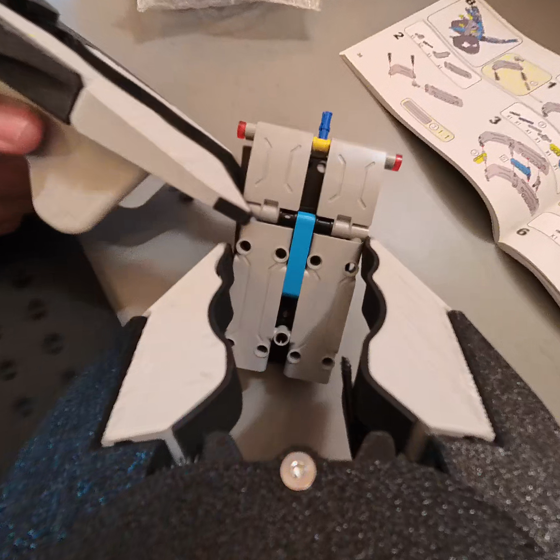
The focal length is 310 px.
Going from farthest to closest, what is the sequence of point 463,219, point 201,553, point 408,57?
point 408,57
point 463,219
point 201,553

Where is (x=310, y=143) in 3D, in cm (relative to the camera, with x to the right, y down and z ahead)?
(1.3, -5.7, 12.6)

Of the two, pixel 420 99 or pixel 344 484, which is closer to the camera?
pixel 344 484

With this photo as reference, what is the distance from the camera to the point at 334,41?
23.0 centimetres

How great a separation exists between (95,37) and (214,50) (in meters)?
0.09

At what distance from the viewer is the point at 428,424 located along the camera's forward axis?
6.0cm

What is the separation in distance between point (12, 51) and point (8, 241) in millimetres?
131

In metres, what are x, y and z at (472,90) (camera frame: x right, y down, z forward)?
(0.138, -0.135, 0.207)

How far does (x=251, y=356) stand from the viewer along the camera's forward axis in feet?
0.48

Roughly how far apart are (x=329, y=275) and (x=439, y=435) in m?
0.08

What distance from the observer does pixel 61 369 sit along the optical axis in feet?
0.56

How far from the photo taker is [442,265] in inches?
7.55

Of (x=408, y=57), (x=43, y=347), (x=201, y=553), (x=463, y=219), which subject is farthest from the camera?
(x=408, y=57)

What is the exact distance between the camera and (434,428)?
6.0cm

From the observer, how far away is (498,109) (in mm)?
196

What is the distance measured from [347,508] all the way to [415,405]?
27mm

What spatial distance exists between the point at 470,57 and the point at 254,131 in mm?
205

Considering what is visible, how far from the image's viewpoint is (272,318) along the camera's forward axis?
0.14m

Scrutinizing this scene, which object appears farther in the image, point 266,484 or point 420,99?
point 420,99

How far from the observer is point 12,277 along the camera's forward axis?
0.18 meters

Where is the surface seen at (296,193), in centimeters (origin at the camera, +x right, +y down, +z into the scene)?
(0.8, -3.7, 12.9)

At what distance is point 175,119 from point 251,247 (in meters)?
0.07

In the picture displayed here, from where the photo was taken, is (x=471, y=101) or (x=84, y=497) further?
(x=471, y=101)
